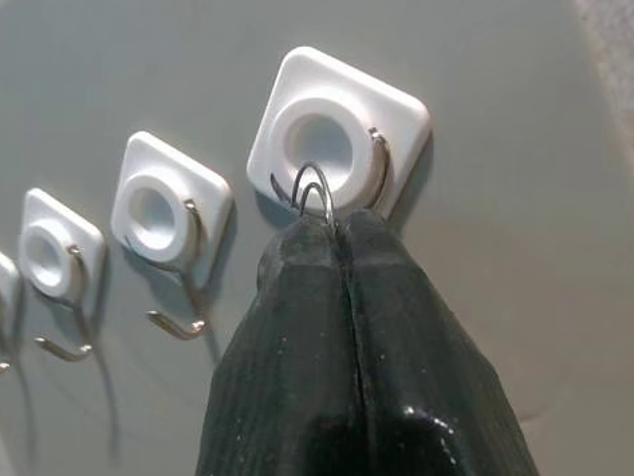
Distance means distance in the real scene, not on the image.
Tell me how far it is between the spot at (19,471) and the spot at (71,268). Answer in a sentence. Taking depth into account, the spot at (19,471) and the spot at (71,268) are 0.127 meters apart.
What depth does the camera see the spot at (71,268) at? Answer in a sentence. The spot at (71,268) sits 0.194 meters from the camera.
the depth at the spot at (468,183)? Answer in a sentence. The distance from the camera to the spot at (468,183) is 0.125 meters.
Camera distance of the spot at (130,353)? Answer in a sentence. The image puts the spot at (130,353) at a depth of 0.200 meters.
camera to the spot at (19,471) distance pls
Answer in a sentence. The distance between the lens and the spot at (19,471) is 0.256 meters.
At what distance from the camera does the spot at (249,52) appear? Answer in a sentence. The distance from the camera to the spot at (249,52) is 0.146 meters.
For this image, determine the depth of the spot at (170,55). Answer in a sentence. Measured from the camera, the spot at (170,55) is 0.160 meters away.
